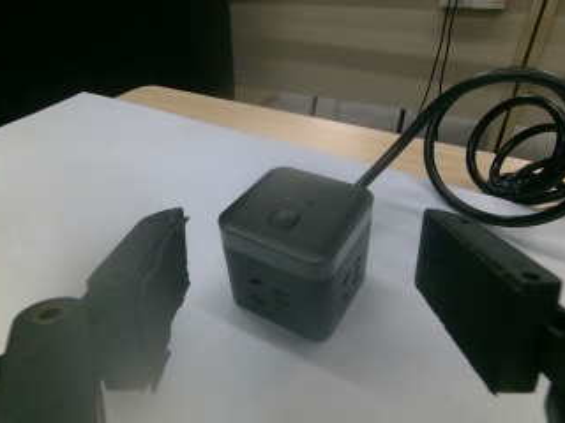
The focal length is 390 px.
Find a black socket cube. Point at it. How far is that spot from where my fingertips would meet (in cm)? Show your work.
Where the fingertips would meet: pixel (298, 233), depth: about 11.2 cm
Black socket cube: pixel (295, 252), depth: about 16.0 cm
Ahead = object depth - fingertip depth = 16.0 - 11.2 = 4.8 cm
Right of the fingertips: about 0.3 cm
Down from the fingertips: about 1.1 cm
Distance = sqrt(ahead^2 + right^2 + down^2) = sqrt(4.8^2 + 0.3^2 + 1.1^2) = 4.9 cm
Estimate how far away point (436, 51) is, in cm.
121.6
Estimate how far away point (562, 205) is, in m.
0.204
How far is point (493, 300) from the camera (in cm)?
7.4
